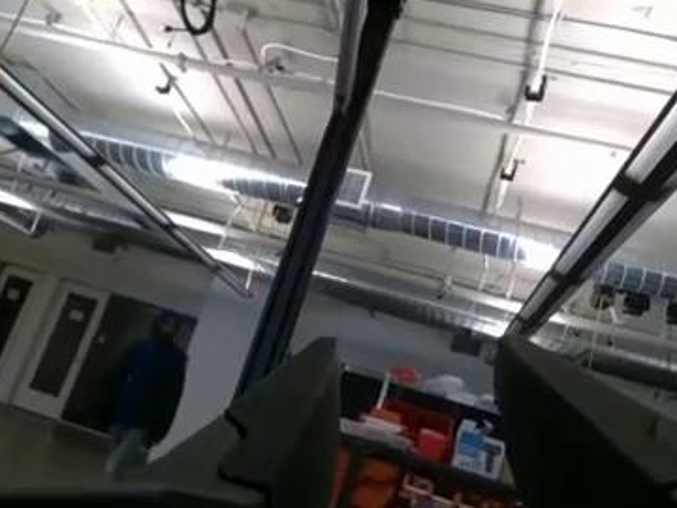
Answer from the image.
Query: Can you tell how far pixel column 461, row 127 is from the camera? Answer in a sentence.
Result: The estimated depth of pixel column 461, row 127 from the camera is 312cm.
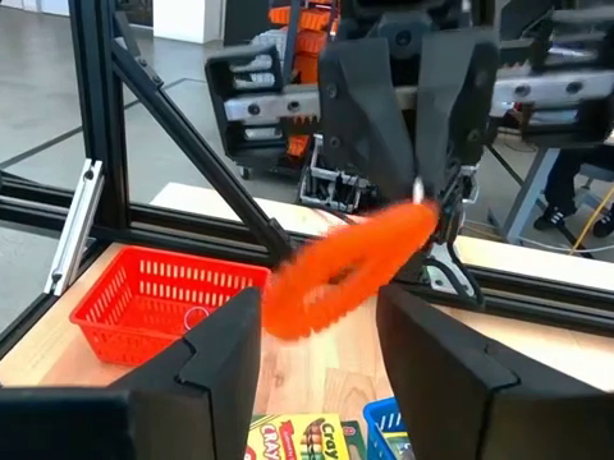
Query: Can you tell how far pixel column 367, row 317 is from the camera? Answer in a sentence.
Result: The estimated depth of pixel column 367, row 317 from the camera is 46cm.
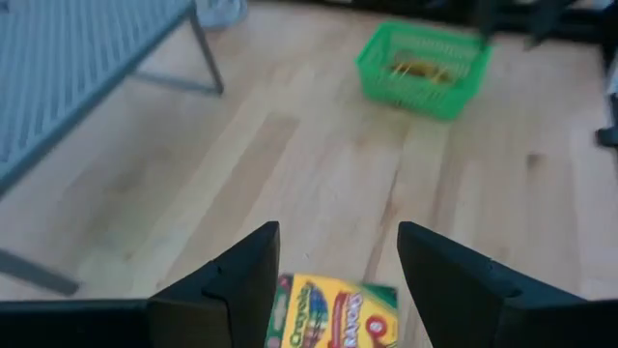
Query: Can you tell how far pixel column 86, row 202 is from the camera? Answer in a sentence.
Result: The estimated depth of pixel column 86, row 202 from the camera is 37cm.
